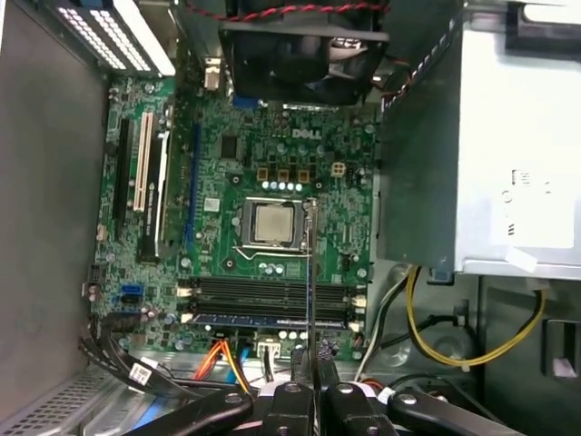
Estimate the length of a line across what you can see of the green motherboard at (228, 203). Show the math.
Actual size ~ 24.3 cm
Endpoints: (101, 191), (371, 218)
Size in the image = sqrt((371 - 101)**2 + (218 - 191)**2) = 271 px
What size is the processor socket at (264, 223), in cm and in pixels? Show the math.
Actual size ~ 5.5 cm
Endpoints: (242, 222), (303, 226)
Size in the image = sqrt((303 - 242)**2 + (226 - 222)**2) = 61 px
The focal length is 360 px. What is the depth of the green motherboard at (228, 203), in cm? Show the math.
Distance from the camera = focal length * actual size / size in the image = 360 * 24.3 / 271 = 32.3 cm
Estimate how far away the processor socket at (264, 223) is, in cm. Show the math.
Distance from the camera = focal length * actual size / size in the image = 360 * 5.5 / 61 = 32.5 cm
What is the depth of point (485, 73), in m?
0.19
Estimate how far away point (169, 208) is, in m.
0.26
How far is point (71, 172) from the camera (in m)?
0.28
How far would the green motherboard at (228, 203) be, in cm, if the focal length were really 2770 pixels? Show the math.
Distance from the camera = focal length * actual size / size in the image = 2770 * 24.3 / 271 = 248.4 cm
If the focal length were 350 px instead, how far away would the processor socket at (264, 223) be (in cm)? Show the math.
Distance from the camera = focal length * actual size / size in the image = 350 * 5.5 / 61 = 31.6 cm
